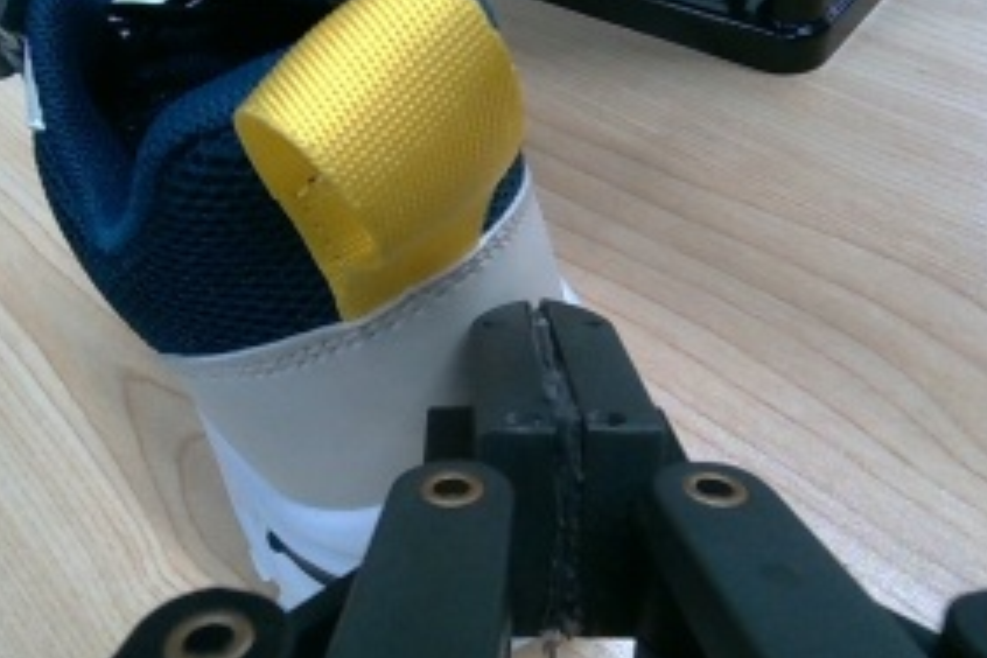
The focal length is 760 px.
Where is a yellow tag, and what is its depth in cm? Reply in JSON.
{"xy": [383, 117], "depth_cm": 7.9}
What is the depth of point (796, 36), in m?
0.213
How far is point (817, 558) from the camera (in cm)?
6.2
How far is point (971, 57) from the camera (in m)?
0.213
